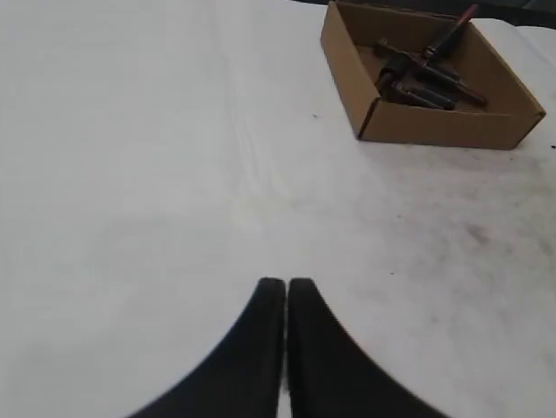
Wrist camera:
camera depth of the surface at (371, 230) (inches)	11
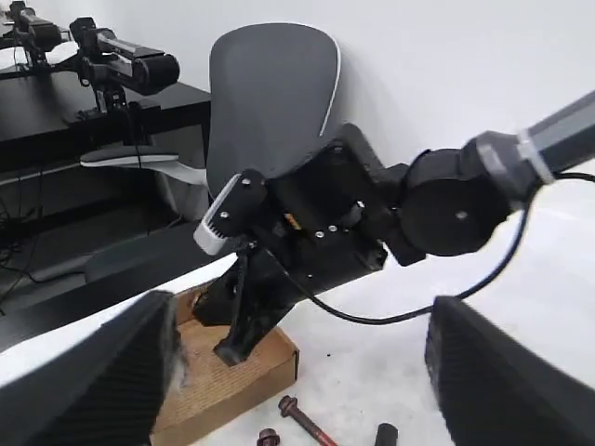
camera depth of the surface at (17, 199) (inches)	84
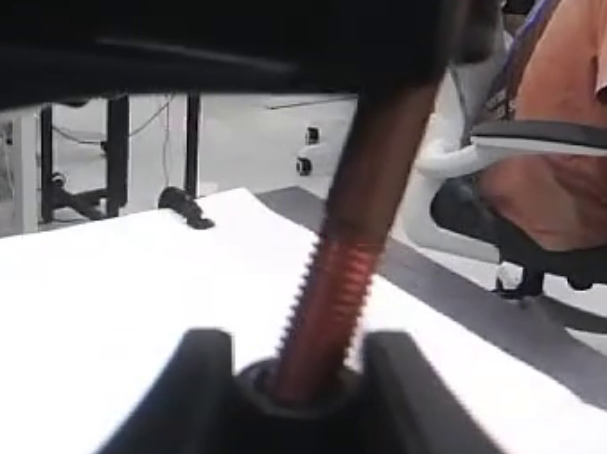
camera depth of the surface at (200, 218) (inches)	32
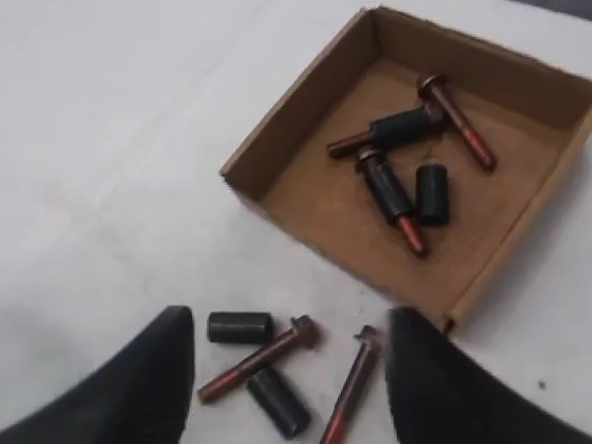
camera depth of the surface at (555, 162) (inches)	11
